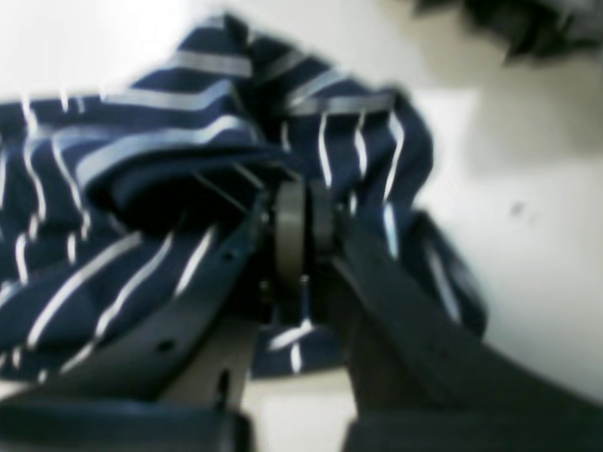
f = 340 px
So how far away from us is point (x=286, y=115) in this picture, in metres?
0.245 metres

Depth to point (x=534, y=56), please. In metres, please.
0.276 metres

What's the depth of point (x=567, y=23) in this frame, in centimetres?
25.0 centimetres

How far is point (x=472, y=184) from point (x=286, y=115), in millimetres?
139 millimetres

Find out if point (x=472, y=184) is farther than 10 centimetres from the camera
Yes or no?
yes

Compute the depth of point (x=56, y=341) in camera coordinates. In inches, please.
7.1 inches

